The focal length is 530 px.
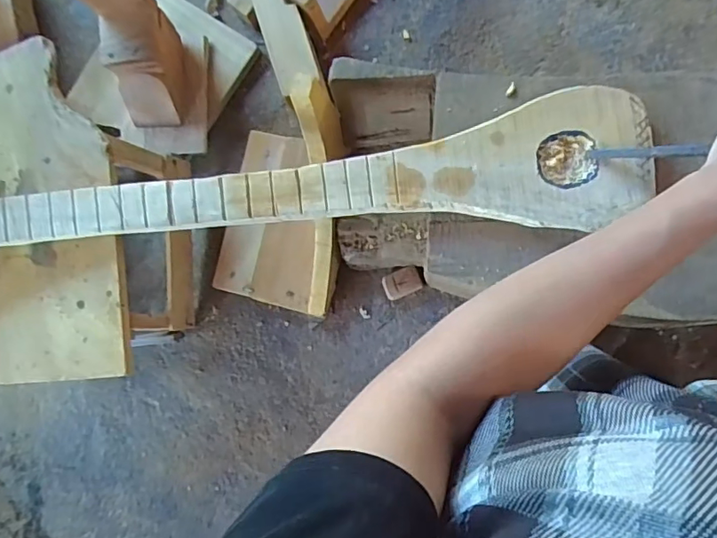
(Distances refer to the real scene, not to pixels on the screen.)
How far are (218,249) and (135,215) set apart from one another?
0.194 m

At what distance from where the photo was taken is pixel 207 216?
0.485 m

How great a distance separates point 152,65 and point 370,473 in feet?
2.009

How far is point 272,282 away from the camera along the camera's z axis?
0.662 m

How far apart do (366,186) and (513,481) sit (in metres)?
0.306

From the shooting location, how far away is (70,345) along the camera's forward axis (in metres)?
0.529

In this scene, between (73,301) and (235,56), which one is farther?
(235,56)

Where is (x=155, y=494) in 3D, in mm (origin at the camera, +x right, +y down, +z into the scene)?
(-262, 293, 683)

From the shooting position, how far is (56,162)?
0.553m

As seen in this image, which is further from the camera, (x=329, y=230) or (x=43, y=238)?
(x=329, y=230)

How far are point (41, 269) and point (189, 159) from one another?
0.791ft

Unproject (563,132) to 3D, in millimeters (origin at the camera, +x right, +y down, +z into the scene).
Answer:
(171, -112, 440)

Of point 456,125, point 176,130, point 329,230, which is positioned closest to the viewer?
point 456,125

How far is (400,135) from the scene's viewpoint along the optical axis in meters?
0.564

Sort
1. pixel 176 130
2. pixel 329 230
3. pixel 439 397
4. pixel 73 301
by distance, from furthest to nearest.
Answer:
1. pixel 176 130
2. pixel 329 230
3. pixel 73 301
4. pixel 439 397

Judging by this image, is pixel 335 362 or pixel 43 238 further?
pixel 335 362

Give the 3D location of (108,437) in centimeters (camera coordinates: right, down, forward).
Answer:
(-32.7, 22.4, 70.7)

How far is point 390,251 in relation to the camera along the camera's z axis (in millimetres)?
595

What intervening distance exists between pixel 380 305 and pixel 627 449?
472 millimetres

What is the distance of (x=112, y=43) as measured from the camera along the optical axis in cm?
66.7

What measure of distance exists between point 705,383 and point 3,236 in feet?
2.048

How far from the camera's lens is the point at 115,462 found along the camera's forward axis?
0.701m

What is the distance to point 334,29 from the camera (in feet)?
2.308
